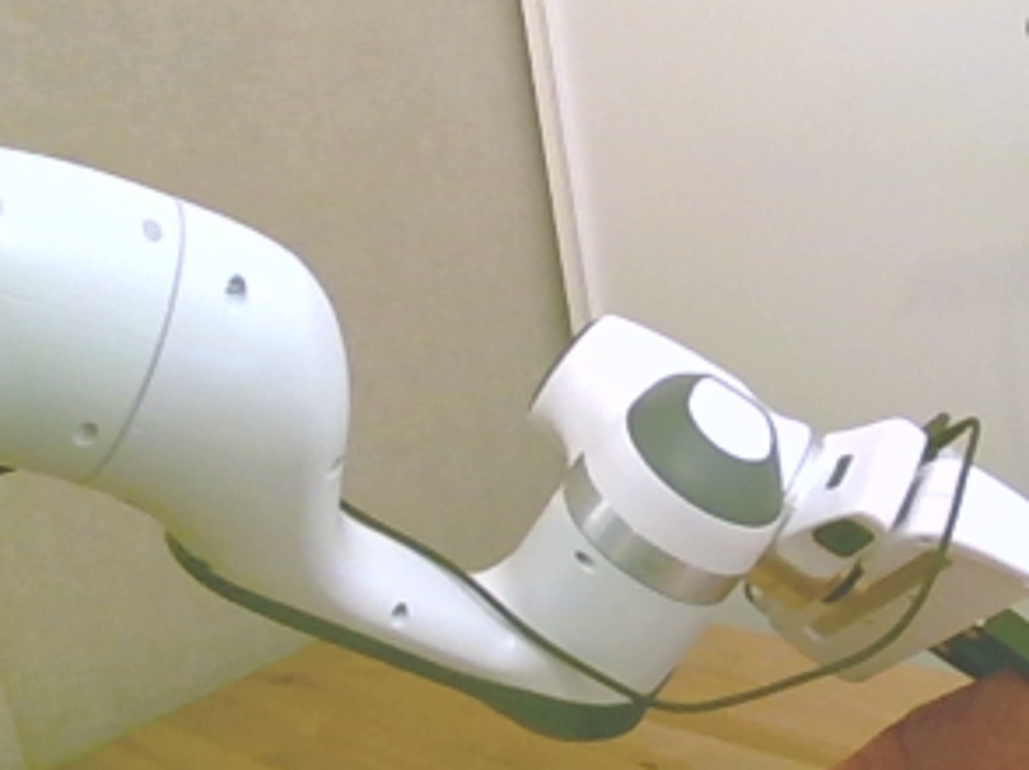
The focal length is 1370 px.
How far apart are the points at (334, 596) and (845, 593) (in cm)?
27.4
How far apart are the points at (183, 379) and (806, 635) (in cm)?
43.2
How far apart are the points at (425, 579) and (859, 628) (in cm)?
26.4
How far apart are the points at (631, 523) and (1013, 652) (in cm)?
25.1
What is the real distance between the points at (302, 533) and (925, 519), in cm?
28.9
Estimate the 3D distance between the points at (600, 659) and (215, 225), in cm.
25.7
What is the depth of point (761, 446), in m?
0.620
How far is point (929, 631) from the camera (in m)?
0.731
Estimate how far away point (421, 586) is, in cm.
60.4
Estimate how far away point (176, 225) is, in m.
0.468
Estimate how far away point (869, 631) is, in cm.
75.7
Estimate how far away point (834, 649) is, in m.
0.788
